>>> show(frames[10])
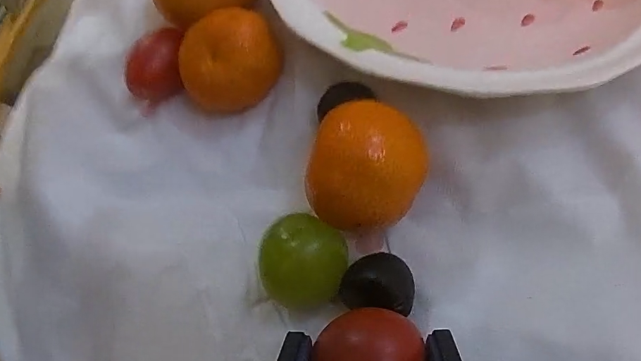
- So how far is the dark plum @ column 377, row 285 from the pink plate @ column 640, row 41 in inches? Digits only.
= 5
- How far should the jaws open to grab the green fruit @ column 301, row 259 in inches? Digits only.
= 1
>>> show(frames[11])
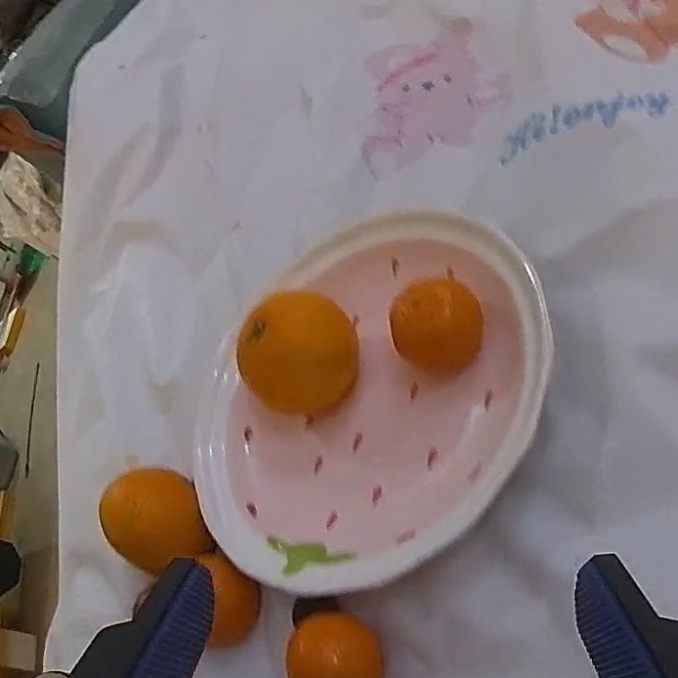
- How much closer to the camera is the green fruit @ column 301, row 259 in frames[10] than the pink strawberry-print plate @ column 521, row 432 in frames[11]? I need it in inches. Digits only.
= 3
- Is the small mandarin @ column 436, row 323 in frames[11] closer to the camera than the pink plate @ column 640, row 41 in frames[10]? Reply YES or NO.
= NO
